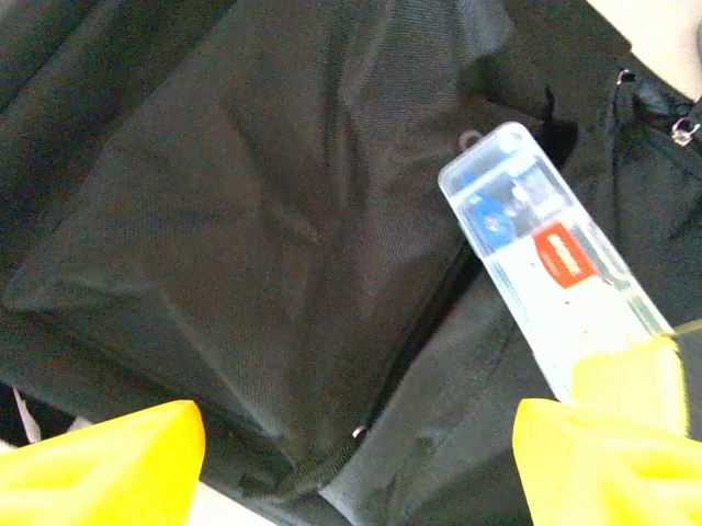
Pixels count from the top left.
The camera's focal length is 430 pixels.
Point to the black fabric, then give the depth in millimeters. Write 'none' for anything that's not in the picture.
column 252, row 219, 164mm
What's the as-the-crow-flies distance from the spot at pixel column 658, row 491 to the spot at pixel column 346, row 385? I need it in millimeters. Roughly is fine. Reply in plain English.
As the crow flies, the spot at pixel column 658, row 491 to the spot at pixel column 346, row 385 is 128mm.
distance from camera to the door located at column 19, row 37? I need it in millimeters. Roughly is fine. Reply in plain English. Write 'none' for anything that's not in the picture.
none
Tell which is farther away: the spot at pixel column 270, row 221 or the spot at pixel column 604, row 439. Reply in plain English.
For the spot at pixel column 270, row 221 versus the spot at pixel column 604, row 439, the deeper object is the spot at pixel column 270, row 221.
